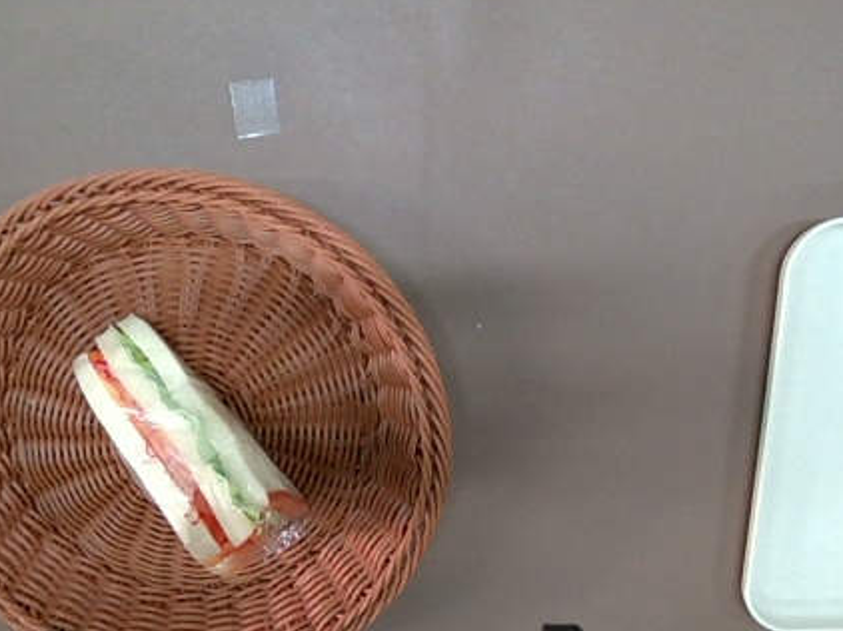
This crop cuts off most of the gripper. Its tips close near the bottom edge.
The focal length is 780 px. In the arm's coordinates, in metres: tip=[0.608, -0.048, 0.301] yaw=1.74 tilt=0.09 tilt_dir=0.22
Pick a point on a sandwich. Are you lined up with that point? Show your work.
Sandwich: at (184, 448)
Where the gripper would land: (338, 318)
Gap right in the picture ≈ -0.074 m
Gap up in the picture ≈ -0.045 m
Picture right, in the arm's axes = (cos(yaw), sin(yaw)) = (cos(1.74), sin(1.74)) = (-0.168, 0.986)
Picture up, in the arm's axes = (-sin(yaw), cos(yaw)) = (-0.986, -0.168)
Move = gap right × picture right + gap up × picture up = -0.074 × (-0.168, 0.986) + (-0.045) × (-0.986, -0.168) = (0.057, -0.065) m
Goal = tip + move = (0.608, -0.048) + (0.057, -0.065) = (0.665, -0.113) m
Length of the move = √(0.057² + (-0.065)²) = 0.086 m
Lined up (within 0.02 m)? 0.086 ≥ 0.02, so no
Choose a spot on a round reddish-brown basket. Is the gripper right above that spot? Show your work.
Round reddish-brown basket: at (2, 546)
Where the gripper would land: (338, 318)
Gap right in the picture ≈ -0.198 m
Gap up in the picture ≈ -0.127 m
Picture right, in the arm's axes = (cos(yaw), sin(yaw)) = (cos(1.74), sin(1.74)) = (-0.168, 0.986)
Picture up, in the arm's axes = (-sin(yaw), cos(yaw)) = (-0.986, -0.168)
Move = gap right × picture right + gap up × picture up = -0.198 × (-0.168, 0.986) + (-0.127) × (-0.986, -0.168) = (0.158, -0.174) m
Goal = tip + move = (0.608, -0.048) + (0.158, -0.174) = (0.766, -0.222) m
Length of the move = √(0.158² + (-0.174)²) = 0.235 m
Lined up (within 0.02 m)? 0.235 ≥ 0.02, so no
